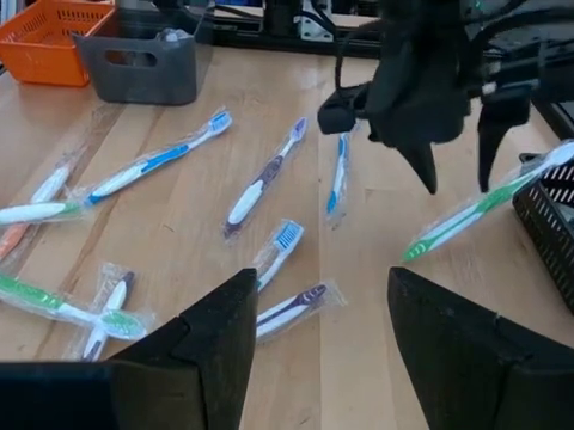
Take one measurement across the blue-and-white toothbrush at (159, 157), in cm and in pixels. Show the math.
Actual size: about 17.9 cm
Edges: (86, 201), (230, 116)
Size in pixels = sqrt((230 - 86)^2 + (201 - 116)^2) = 167 px
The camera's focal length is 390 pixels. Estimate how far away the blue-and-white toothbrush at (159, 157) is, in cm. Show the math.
Depth = focal length * actual size / size in pixels = 390 * 17.9 / 167 = 41.8 cm
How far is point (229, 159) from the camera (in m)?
0.408
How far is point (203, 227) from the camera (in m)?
0.341
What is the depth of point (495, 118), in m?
0.246
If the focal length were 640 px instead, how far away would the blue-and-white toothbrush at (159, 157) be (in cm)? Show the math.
Depth = focal length * actual size / size in pixels = 640 * 17.9 / 167 = 68.6 cm
